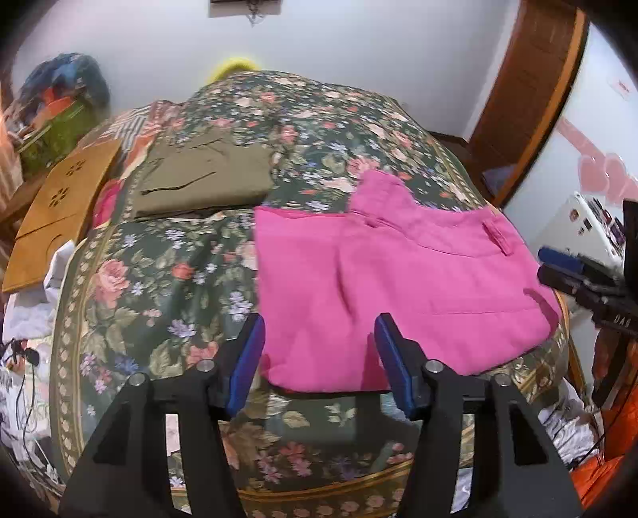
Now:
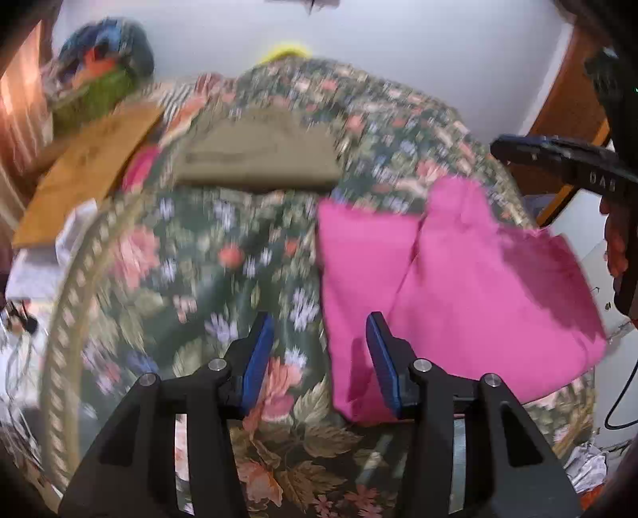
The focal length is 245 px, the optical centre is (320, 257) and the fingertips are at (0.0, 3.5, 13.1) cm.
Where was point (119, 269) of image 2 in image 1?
[100, 294]
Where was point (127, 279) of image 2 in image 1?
[107, 301]
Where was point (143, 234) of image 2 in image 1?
[114, 262]
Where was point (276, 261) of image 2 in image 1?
[219, 269]
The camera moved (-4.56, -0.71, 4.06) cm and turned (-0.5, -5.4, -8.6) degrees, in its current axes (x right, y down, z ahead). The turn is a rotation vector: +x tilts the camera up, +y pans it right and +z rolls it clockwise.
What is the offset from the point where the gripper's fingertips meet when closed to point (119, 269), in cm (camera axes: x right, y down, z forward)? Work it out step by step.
Match in image 1: (100, 294)
Lens distortion: too large to triangulate
Estimated depth ≈ 15.5 cm
Right of the camera ≈ -16.9 cm
Down from the camera ≈ 1.1 cm
From the fingertips = (right, down, depth) − fingertips = (-16.9, 1.1, 15.5) − (0.0, 3.5, 13.1) = (-16.9, -2.4, 2.4) cm
Between the fingers? no
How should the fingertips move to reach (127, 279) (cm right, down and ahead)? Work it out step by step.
Match in image 1: (107, 301)
Lens distortion: too large to triangulate
Estimated depth ≈ 15.4 cm
Right of the camera ≈ -15.7 cm
Down from the camera ≈ 1.9 cm
From the fingertips = (right, down, depth) − fingertips = (-15.7, 1.9, 15.4) − (0.0, 3.5, 13.1) = (-15.7, -1.6, 2.3) cm
Between the fingers? no
